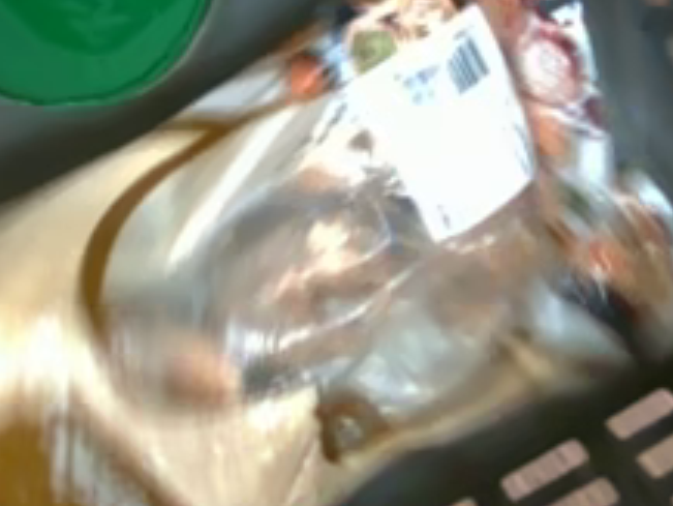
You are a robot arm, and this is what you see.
Tell me the distance between the camera and pixel (296, 343). No need to be exact.
11 inches

What distance separates pixel (125, 215) from the camera? No need to be exact.
10 inches

What's the depth of pixel (131, 311) in this frame? No need to be exact.
10 inches

Work out how far pixel (339, 349) is from the camera's viewpoint. No need to be exact.
11 inches

In the actual world, pixel (1, 17) is how far from pixel (131, 311)? No need to be exact.
3 inches

How far away does pixel (348, 470) sit from the point where this was shot? No need to be exact.
12 inches

Pixel (671, 51) is how far from the camera? No need to be exact.
11 inches

Estimate depth: pixel (1, 17). No need to be exact.
8 inches

